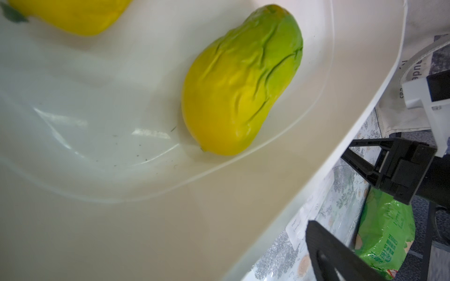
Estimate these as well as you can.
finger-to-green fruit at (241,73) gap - 84 millimetres
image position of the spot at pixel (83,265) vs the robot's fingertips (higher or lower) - lower
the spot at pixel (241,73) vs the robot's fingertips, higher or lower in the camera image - higher
